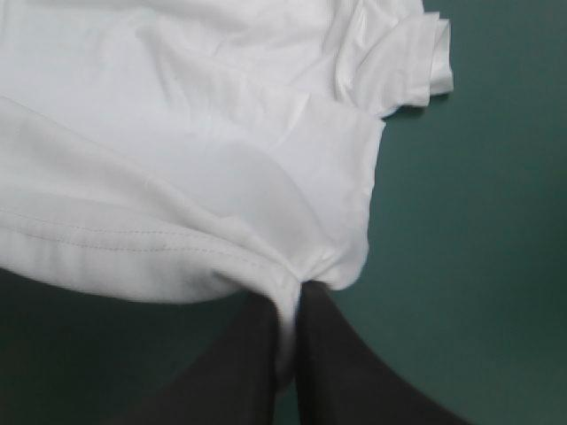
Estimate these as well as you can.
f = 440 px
Q1. how far is it point (421,396) to point (505,296)
(Unit: mm)
A1. 309

Q2. distance from camera to point (547,312) (mm)?
A2. 329

Q3. What is the depth value of point (343,411) (mm)?
A3. 62

Q4. Camera-to-point (507,154) range (mm)?
A4. 381

